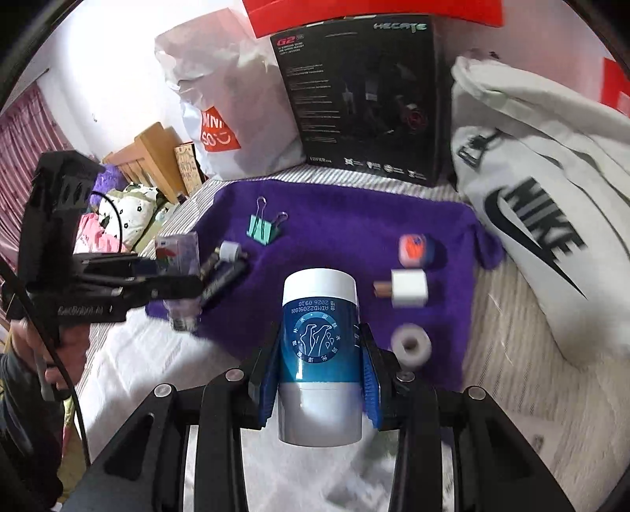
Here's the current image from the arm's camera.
Of point x=182, y=136 and the tape roll at x=412, y=347, nearest the camera position is the tape roll at x=412, y=347.
Point x=401, y=268 has a depth from the camera of 23 cm.
Checking point x=284, y=101 against point x=350, y=364, the one with less depth is point x=350, y=364.
From the camera's viewpoint, the closer of point x=504, y=135 and point x=304, y=80 is point x=504, y=135.
From the viewpoint of this photo, point x=467, y=202 is 26 cm away.
The distance of the tape roll at x=412, y=347 from point x=304, y=80 is about 33 cm.
